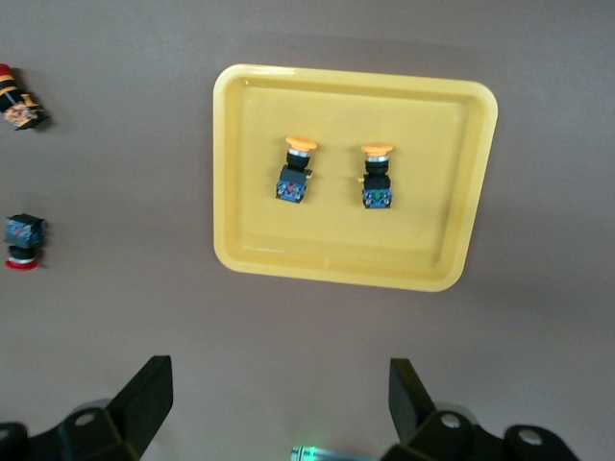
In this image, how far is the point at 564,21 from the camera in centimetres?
41.3

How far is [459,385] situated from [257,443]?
1.176 ft

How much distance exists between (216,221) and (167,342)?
0.798ft

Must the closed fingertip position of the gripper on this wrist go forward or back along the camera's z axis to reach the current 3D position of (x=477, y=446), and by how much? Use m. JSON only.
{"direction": "back", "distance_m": 0.064}

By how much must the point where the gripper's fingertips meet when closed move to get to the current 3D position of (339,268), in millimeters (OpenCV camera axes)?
(52, -10, 350)

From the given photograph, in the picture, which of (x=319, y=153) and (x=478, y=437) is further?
(x=319, y=153)

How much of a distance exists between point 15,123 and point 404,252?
540 mm

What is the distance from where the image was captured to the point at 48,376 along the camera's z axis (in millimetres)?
643

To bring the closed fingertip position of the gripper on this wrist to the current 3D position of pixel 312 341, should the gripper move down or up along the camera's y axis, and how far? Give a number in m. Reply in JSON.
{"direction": "down", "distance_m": 0.109}

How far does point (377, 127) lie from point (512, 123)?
164mm

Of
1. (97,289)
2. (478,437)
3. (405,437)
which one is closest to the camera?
(478,437)

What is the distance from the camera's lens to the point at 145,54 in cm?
46.3

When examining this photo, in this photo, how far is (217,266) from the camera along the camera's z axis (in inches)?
21.53

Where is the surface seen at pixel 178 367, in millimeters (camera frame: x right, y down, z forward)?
(-218, 224, 611)

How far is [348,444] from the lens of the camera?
2.065 feet

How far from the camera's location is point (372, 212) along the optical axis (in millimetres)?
503

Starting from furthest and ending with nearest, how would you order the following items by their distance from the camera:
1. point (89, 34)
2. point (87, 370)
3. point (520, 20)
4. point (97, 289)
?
point (87, 370), point (97, 289), point (89, 34), point (520, 20)

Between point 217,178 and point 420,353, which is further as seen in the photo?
point 420,353

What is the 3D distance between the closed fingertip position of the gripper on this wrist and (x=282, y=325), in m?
0.414

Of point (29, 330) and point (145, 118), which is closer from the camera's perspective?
point (145, 118)

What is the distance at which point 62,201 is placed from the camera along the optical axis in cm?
53.6

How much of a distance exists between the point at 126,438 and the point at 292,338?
18.62 inches

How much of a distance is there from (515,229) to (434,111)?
0.190 metres

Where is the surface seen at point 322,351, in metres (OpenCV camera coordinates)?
(0.019, 0.186, 0.577)

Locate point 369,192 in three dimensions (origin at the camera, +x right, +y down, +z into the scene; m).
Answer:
(0.074, -0.049, 0.463)

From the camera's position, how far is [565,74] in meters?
0.429

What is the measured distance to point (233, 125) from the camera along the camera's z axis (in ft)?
1.539
